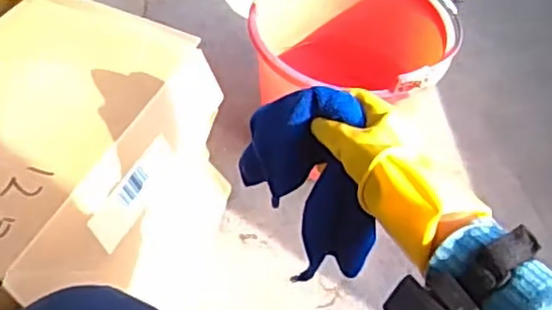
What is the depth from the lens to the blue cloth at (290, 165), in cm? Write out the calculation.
Edges: (307, 88), (306, 281)
True size across the view ~ 17.0 cm
Size in the image = sqrt((307 - 306)**2 + (281 - 88)**2) = 193 px
Focal length ~ 660 px
Depth = focal length * true size / size in the image = 660 * 17.0 / 193 = 58.1 cm
